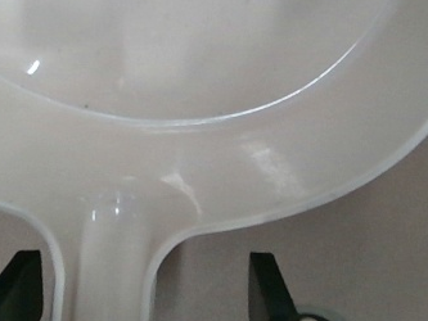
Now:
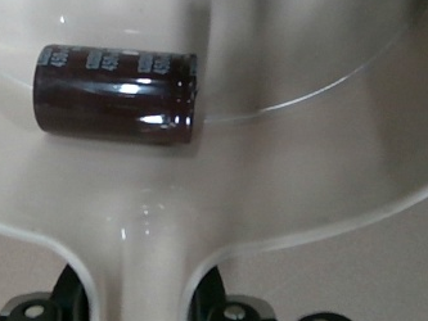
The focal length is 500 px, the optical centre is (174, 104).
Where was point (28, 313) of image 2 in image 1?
on the gripper
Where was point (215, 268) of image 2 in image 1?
on the gripper
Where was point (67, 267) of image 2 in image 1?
on the gripper
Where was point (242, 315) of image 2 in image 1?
on the gripper
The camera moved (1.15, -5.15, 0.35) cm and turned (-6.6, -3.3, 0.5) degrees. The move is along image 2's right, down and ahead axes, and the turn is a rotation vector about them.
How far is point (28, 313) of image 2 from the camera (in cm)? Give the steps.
Match in image 1: it moves with the camera, so can't triangulate
Estimated depth ≈ 11.6 cm
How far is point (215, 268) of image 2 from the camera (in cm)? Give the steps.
Match in image 1: it moves with the camera, so can't triangulate
Estimated depth ≈ 14.5 cm
